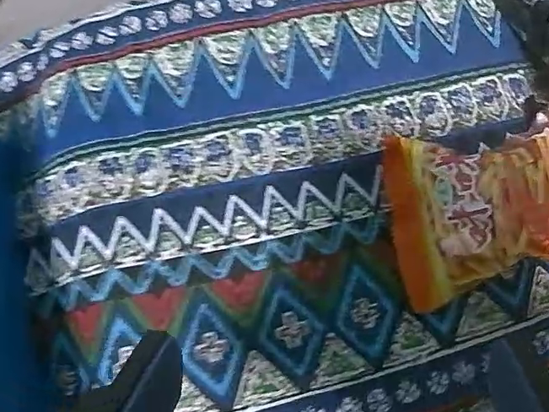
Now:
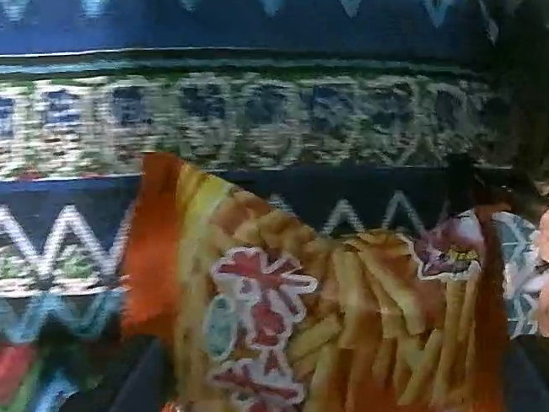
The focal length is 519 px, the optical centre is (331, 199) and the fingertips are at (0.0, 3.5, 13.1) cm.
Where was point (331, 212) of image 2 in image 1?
[477, 149]
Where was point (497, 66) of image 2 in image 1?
[533, 57]
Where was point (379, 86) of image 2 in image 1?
[479, 83]
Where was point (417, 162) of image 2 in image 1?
[511, 115]
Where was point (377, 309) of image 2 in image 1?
[510, 157]
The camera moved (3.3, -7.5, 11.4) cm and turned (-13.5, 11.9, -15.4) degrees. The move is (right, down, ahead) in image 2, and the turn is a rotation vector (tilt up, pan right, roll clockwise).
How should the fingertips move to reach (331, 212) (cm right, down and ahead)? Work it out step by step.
Same point in image 1: (477, 149)
Lens distortion: small
Without the rotation = (477, 149) rotated by (13.5, -11.9, 15.4) degrees = (395, 53)
Parallax in y = 53 − 212 = -159 px
Pixels from centre = 53 − 199 = -146 px
Depth = (focal length × move down − pixels from centre × move ahead) / parallax = (519 × (-7.5) − (-146) × 11.4) / (-159) = (-3892.5 − (-1664.4)) / (-159) = -2228.1 / (-159) = 14.0 cm
Right of the camera = (x − centre x) × depth / focal length = (331 − 331) × 14.0 / 519 = 0.0 cm
Down from the camera = (y − centre y) × depth / focal length = (212 − 199) × 14.0 / 519 = 0.4 cm
From the fingertips = (right, down, depth) − fingertips = (0.0, 0.4, 14.0) − (0.0, 3.5, 13.1) = (0.0, -3.1, 0.9) cm
Between the fingers? no
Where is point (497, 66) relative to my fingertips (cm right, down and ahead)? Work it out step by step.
Same point in image 1: (533, 57)
Lens distortion: significant, but it mostly cancels in the depth
Without the rotation = (533, 57) rotated by (13.5, -11.9, 15.4) degrees = (475, -22)
Parallax in y = -22 − 66 = -88 px
Pixels from centre = -22 − 199 = -221 px
Depth = (focal length × move down − pixels from centre × move ahead) / parallax = (519 × (-7.5) − (-221) × 11.4) / (-88) = (-3892.5 − (-2519.4)) / (-88) = -1373.1 / (-88) = 15.6 cm
Right of the camera ≈ 5.3 cm
Down from the camera ≈ -4.2 cm
From the fingertips = (right, down, depth) − fingertips = (5.3, -4.2, 15.6) − (0.0, 3.5, 13.1) = (5.3, -7.7, 2.5) cm
Between the fingers? no
